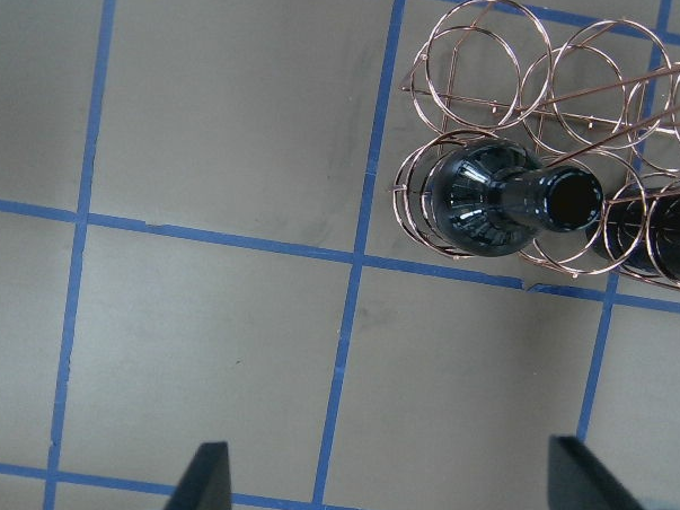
What's the distance from my viewpoint to the point at 199,229? Round it.
47cm, roughly.

Say the depth of the point at 479,487. Round it.
The point at 479,487 sits about 50cm away.

How far is the point at 399,457 from the point at 199,257? Round it.
Roughly 26cm.

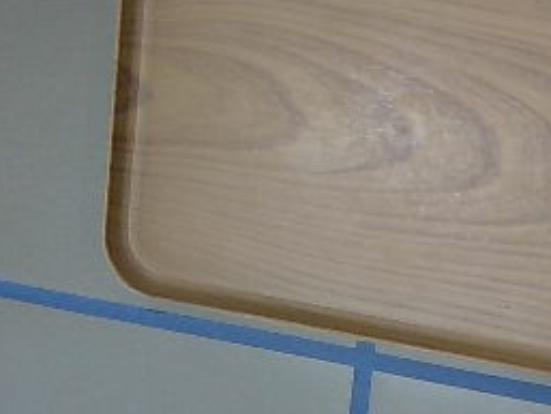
What's the distance from my viewpoint to the point at 61,78? Round it.
56cm, roughly.

Say the depth of the point at 249,348. Round it.
The point at 249,348 sits about 56cm away.

How far is the point at 168,299 from the point at 547,307? Round it.
Roughly 21cm.

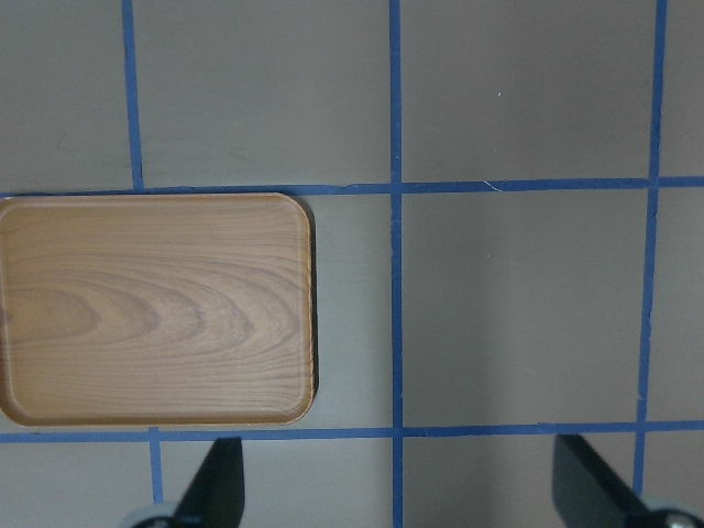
What's the distance from my viewpoint to the point at 450,416? Round it.
51cm, roughly.

Say the depth of the point at 89,491. Round it.
The point at 89,491 sits about 52cm away.

How far is the point at 684,444 from the point at 78,504? Round it.
Roughly 62cm.

